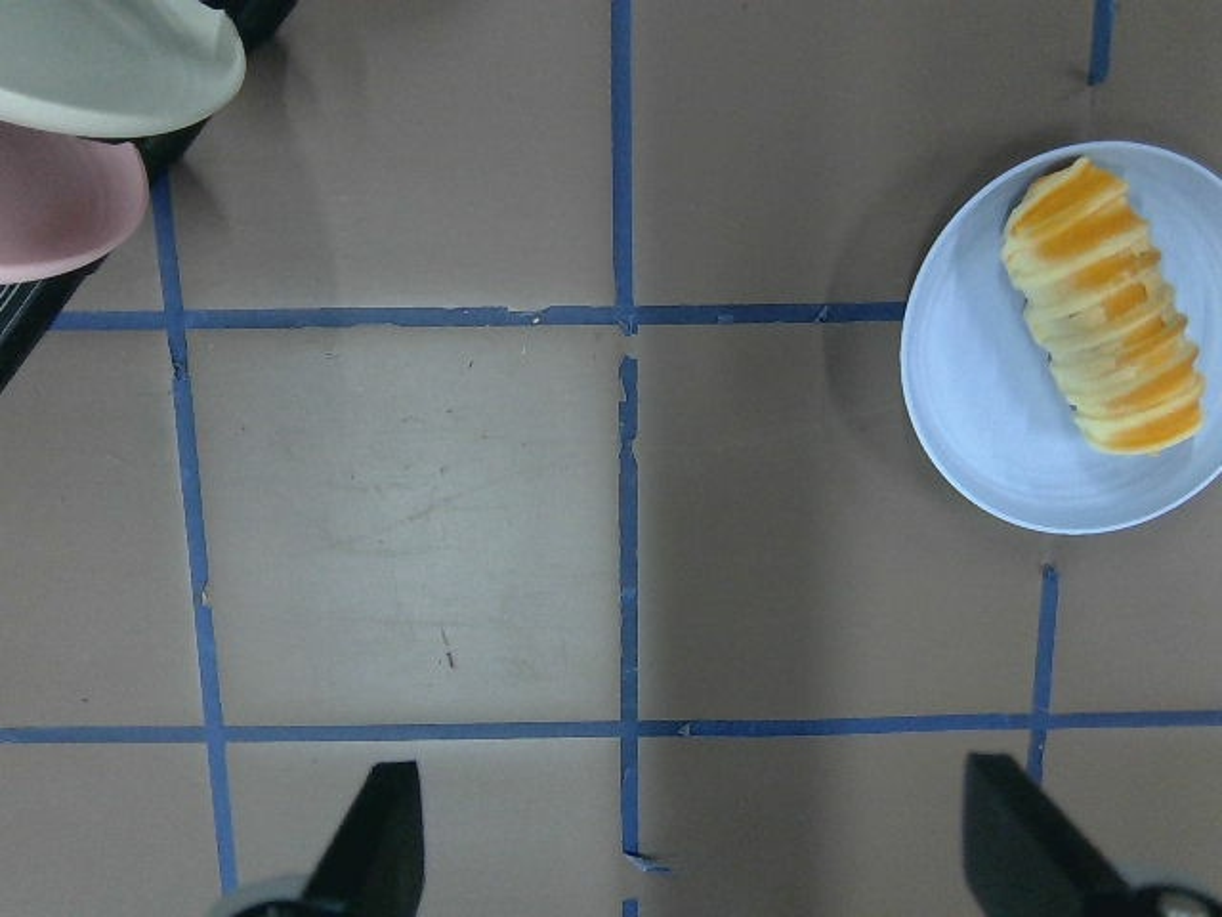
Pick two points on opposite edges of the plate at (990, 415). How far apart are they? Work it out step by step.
Actual span ≈ 19.9 cm
Edge pixels: (1061, 148), (1061, 532)
Span in the image = 532 - 148 = 384 px
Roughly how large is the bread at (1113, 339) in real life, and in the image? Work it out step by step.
Actual span ≈ 15.0 cm
Edge pixels: (1048, 177), (1158, 451)
Span in the image = √((1158 - 1048)² + (451 - 177)²) = 295 px
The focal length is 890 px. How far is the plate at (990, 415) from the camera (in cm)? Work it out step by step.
Distance from the camera = focal length · actual span / span in the image = 890 · 19.9 / 384 = 46.1 cm
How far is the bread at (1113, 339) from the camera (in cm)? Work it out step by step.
Distance from the camera = focal length · actual span / span in the image = 890 · 15.0 / 295 = 45.3 cm
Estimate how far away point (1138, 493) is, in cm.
48.1
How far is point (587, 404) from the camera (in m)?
0.48
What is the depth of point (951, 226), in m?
0.44
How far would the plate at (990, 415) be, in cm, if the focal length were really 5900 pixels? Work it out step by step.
Distance from the camera = focal length · actual span / span in the image = 5900 · 19.9 / 384 = 305.8 cm
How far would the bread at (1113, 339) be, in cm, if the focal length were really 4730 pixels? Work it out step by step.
Distance from the camera = focal length · actual span / span in the image = 4730 · 15.0 / 295 = 240.5 cm
